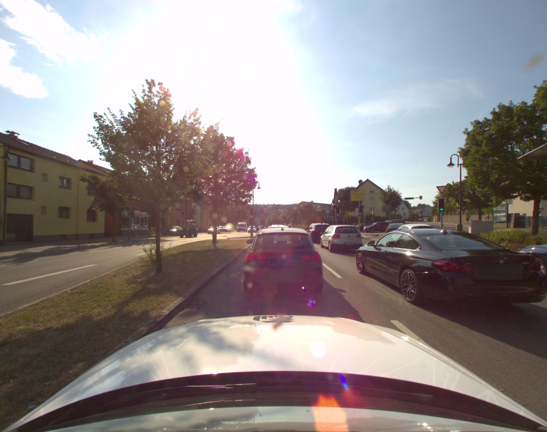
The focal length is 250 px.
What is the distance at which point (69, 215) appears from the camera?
75.7ft

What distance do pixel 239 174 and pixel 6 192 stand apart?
17.1m

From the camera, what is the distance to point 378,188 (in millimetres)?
68465

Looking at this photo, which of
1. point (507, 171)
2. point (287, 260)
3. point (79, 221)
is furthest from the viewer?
point (79, 221)

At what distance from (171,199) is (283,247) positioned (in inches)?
184

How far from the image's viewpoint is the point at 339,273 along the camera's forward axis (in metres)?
7.46

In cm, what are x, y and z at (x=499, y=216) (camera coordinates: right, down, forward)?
(3524, 3, 3888)

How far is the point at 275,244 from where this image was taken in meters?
5.43

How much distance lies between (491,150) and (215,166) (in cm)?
1404

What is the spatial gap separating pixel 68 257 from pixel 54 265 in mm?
3184

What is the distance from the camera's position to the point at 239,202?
17.2 m

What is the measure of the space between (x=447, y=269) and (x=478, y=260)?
44 centimetres

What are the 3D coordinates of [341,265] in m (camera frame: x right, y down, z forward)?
(2.49, 1.79, 9.04)

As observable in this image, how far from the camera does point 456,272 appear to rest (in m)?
3.89

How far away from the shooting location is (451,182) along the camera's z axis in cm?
2663

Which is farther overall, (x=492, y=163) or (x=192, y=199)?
(x=192, y=199)

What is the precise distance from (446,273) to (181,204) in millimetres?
51734

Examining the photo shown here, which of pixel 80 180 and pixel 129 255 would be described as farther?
pixel 80 180

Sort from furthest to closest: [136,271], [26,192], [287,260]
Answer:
[26,192], [136,271], [287,260]

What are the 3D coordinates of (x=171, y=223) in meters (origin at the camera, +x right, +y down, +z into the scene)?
(-19.40, 1.42, 45.97)

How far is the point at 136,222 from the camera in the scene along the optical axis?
37285 mm

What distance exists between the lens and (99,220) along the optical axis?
27.0 m

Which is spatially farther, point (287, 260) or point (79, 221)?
point (79, 221)
